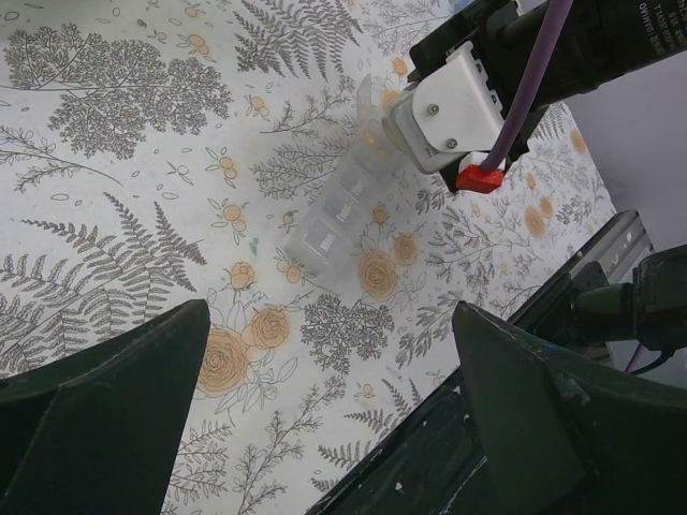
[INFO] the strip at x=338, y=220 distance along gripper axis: 5.4 inches
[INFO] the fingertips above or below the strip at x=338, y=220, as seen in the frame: below
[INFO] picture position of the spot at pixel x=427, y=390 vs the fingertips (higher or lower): lower
